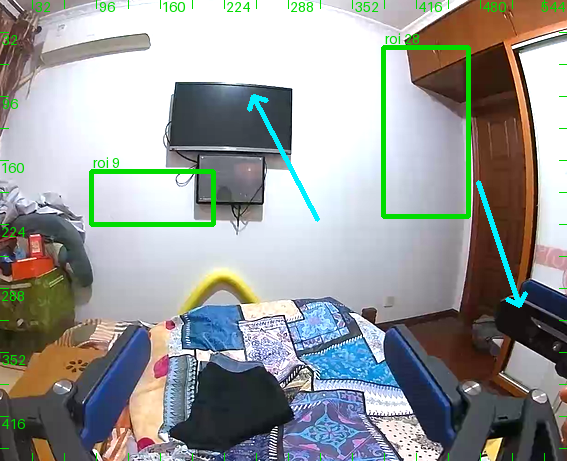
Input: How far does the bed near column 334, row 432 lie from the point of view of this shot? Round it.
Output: About 42 centimeters
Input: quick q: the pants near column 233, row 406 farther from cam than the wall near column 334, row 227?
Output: No
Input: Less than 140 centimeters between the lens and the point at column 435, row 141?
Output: No
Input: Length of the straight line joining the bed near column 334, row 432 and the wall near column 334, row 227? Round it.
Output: About 149 centimeters
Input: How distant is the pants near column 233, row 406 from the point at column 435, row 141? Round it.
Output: About 233 centimeters
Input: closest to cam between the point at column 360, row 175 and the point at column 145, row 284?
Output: The point at column 145, row 284
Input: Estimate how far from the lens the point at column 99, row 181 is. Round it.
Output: About 142 centimeters
